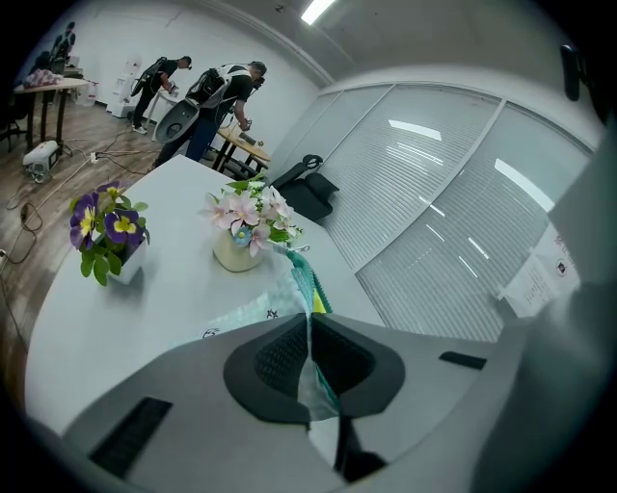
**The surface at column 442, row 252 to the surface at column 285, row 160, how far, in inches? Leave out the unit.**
93.7

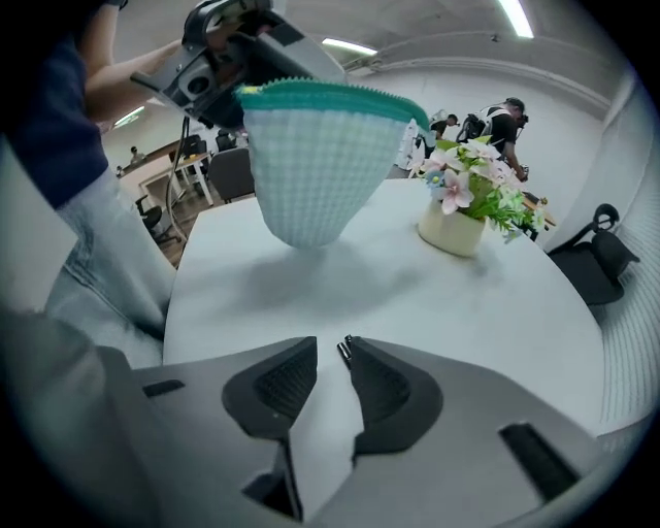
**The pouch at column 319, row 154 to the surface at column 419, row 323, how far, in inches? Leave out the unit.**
7.9

